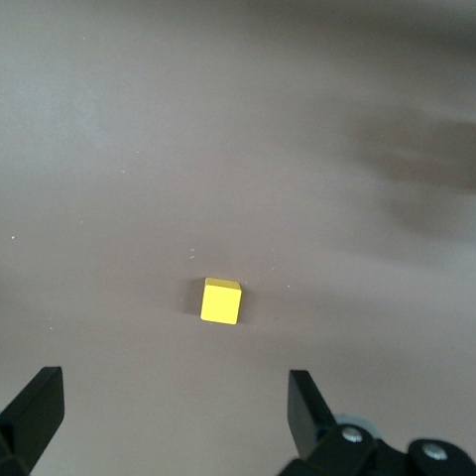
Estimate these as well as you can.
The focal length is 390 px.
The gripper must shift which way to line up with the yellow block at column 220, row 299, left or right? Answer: That's right.
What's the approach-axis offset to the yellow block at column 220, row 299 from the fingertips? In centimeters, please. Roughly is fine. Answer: Roughly 35 cm.
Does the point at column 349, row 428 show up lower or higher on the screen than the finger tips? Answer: In the photo, the point at column 349, row 428 appears lower than the finger tips.
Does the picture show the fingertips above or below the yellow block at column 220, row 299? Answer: In the picture, the fingertips are below the yellow block at column 220, row 299.
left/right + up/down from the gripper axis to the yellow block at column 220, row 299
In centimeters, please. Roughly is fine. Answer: The gripper should go 4 cm right and 6 cm down.
